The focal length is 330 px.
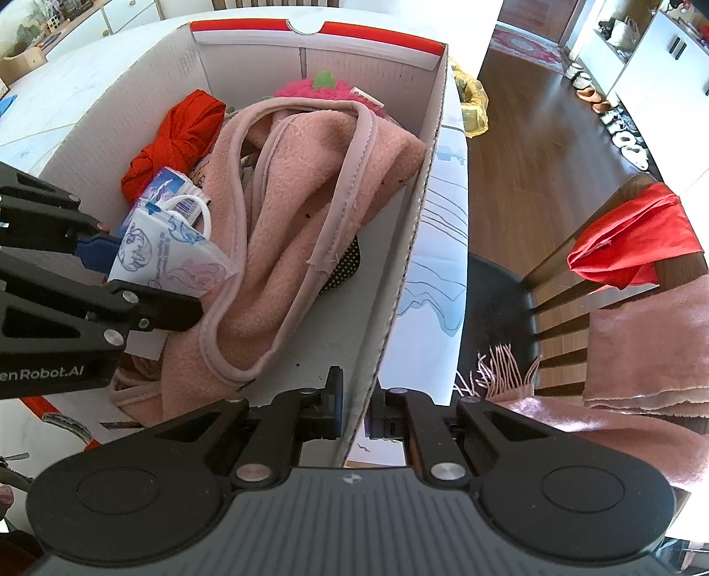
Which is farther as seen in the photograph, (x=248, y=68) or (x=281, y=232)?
(x=248, y=68)

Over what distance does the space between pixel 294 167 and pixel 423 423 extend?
0.416 ft

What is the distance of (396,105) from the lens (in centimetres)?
23.0

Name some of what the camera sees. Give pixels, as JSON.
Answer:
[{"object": "red cloth", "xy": [634, 235]}, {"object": "chair", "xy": [554, 275]}, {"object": "pink plush strawberry", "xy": [319, 87]}, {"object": "pink fleece", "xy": [310, 186]}, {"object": "pink fringed scarf", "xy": [643, 346]}, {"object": "yellow bag", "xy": [474, 107]}]

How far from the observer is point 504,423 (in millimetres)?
73

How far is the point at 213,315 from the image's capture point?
0.149 metres

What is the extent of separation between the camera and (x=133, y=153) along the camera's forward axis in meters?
0.196

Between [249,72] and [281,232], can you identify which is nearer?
[281,232]

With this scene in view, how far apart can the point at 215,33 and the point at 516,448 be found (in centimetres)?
31.1

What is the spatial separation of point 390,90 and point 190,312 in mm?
211

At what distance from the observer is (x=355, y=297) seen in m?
0.229

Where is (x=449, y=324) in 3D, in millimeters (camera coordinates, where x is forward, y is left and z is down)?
(206, -61, 18)

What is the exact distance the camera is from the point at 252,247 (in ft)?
0.506

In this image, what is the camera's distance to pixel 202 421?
7.4 centimetres

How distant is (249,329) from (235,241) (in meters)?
0.045

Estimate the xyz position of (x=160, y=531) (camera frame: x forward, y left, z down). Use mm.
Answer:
(34, 29, 35)

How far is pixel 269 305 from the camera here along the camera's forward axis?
6.40 inches

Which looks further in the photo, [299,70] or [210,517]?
[299,70]
